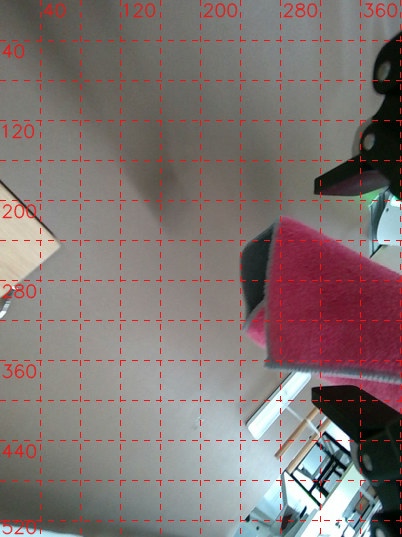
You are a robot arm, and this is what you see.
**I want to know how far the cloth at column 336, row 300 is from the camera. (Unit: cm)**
~19.6 centimetres

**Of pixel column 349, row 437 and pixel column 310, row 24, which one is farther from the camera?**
Pixel column 310, row 24

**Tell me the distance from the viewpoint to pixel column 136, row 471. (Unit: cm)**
~61.6 centimetres

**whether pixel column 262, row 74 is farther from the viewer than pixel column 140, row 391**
No

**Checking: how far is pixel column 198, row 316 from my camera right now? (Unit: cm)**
~55.1 centimetres

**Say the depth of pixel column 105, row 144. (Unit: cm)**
~35.2 centimetres

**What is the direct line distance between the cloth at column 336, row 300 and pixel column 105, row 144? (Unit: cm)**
~28.8 centimetres

